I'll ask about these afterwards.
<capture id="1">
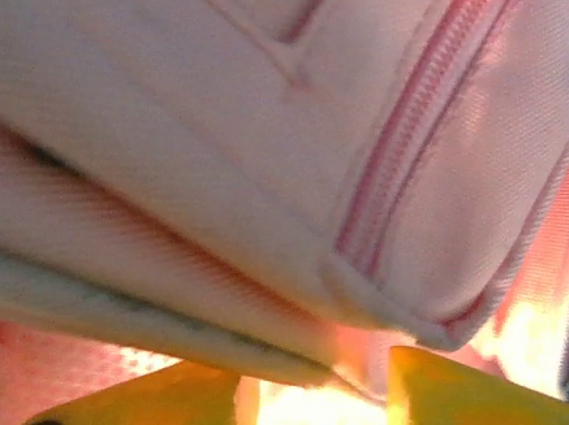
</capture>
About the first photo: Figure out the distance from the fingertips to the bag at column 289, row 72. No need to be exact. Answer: Approx. 55 mm
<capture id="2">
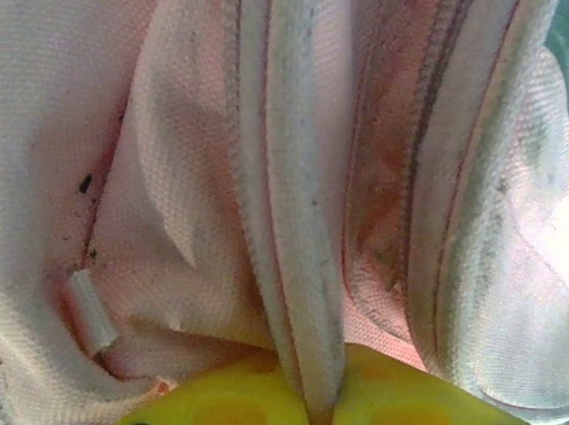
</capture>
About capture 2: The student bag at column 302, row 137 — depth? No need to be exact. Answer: Approx. 71 mm
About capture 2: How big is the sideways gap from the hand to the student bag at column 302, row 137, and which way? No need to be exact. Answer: 3 mm left
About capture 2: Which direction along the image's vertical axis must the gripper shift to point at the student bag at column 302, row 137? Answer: Up
